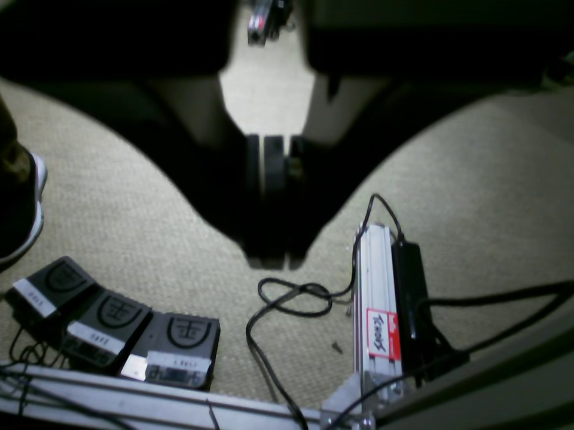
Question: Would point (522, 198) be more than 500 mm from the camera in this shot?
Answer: Yes

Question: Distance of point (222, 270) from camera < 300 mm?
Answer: No

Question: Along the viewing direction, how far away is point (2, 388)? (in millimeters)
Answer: Roughly 411 mm.

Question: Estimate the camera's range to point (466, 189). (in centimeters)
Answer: Looks like 82.2 cm.

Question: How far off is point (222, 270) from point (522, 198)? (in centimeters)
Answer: approx 73.5 cm

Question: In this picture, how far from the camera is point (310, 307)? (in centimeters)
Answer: It's roughly 59.4 cm from the lens.

